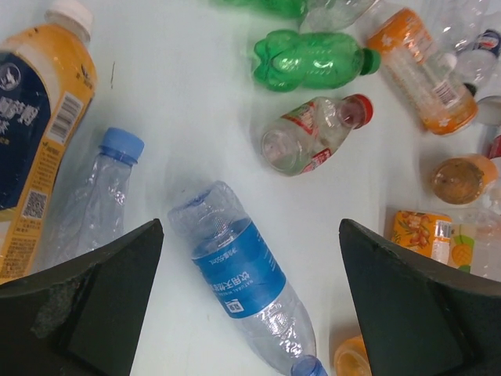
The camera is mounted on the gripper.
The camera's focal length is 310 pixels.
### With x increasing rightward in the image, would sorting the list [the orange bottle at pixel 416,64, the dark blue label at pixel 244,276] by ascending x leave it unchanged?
No

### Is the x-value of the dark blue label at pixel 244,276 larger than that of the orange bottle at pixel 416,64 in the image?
No

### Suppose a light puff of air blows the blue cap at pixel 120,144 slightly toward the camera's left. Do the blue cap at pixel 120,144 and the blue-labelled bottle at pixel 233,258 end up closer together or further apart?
Further apart

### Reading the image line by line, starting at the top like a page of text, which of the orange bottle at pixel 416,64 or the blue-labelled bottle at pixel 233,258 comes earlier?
The orange bottle

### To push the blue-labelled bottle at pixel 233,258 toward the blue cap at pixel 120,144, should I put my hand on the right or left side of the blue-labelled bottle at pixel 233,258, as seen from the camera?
Right

